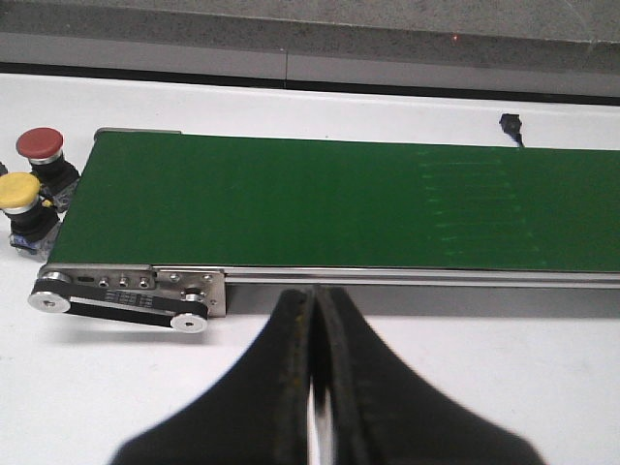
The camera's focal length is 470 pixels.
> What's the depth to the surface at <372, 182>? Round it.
43 centimeters
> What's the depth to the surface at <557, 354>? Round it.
41 centimeters
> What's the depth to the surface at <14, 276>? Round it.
41 centimeters
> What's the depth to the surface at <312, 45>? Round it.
58 centimeters
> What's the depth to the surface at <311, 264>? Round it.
37 centimeters
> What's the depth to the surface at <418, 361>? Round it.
40 centimeters
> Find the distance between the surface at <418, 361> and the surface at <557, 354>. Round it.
12 centimeters
